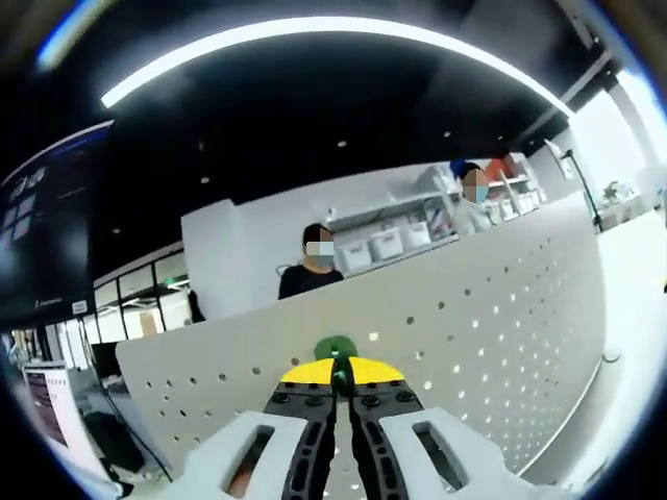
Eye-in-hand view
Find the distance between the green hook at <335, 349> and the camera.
about 12 centimetres

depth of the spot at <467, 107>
about 207 centimetres

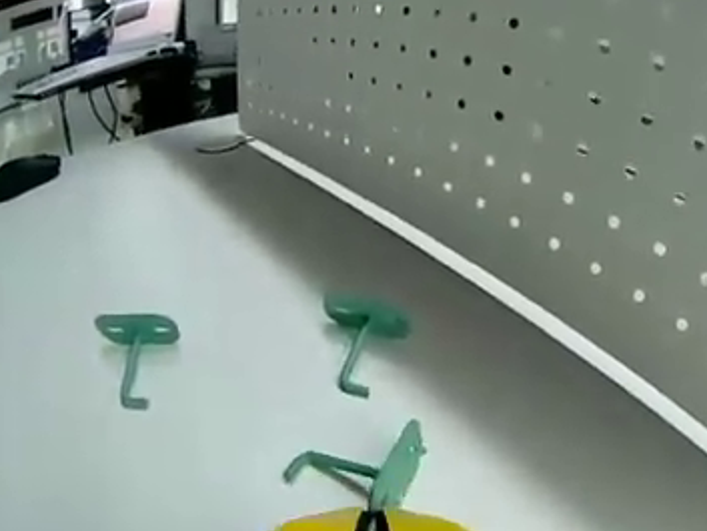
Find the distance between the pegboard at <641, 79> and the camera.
about 13 centimetres

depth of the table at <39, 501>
about 11 centimetres

